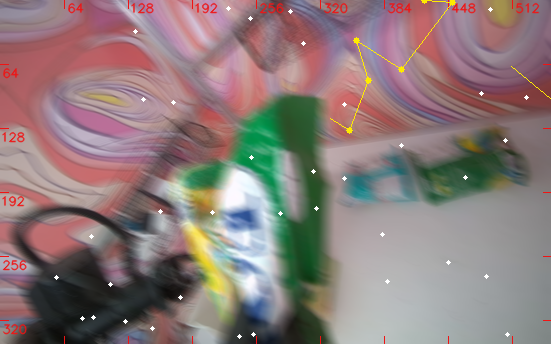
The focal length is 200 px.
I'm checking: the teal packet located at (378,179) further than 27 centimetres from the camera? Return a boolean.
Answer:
True
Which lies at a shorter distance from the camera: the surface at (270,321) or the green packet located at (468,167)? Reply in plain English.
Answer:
The surface at (270,321).
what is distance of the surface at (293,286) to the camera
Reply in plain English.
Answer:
Close to 6.4 centimetres.
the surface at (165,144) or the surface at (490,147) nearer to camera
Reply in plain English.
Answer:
The surface at (490,147), I think.
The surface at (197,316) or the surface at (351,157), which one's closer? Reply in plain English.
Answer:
The surface at (197,316) is closest.
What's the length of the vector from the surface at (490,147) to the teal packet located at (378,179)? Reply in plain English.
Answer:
My estimate is 19.7 centimetres.
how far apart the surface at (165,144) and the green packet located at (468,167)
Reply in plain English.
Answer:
Roughly 77.9 centimetres in a straight line.
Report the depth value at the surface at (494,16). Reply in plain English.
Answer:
38.7 centimetres or so.
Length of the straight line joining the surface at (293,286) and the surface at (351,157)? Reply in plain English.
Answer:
It comes to 64.4 centimetres.
